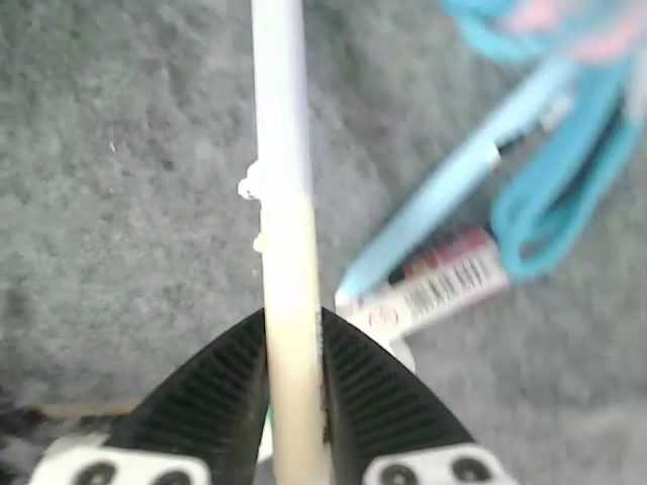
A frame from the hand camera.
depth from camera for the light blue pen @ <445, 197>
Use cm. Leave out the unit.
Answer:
14.3
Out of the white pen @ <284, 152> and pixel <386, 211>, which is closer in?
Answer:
white pen @ <284, 152>
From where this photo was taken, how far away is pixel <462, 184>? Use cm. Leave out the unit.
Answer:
14.2
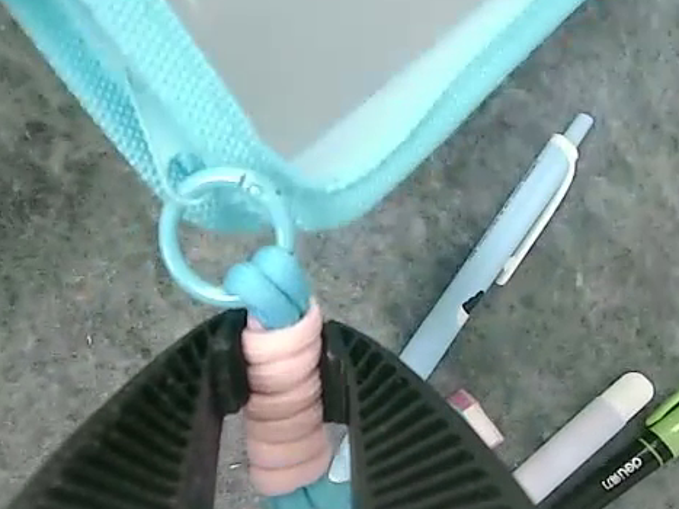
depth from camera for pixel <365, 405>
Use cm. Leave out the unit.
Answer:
10.8
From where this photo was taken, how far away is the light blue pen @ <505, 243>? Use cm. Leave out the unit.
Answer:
20.9
